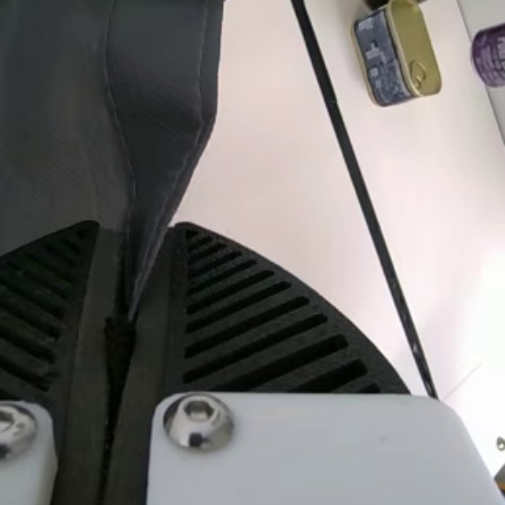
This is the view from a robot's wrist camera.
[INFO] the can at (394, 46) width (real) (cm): 7
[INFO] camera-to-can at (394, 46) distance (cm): 58
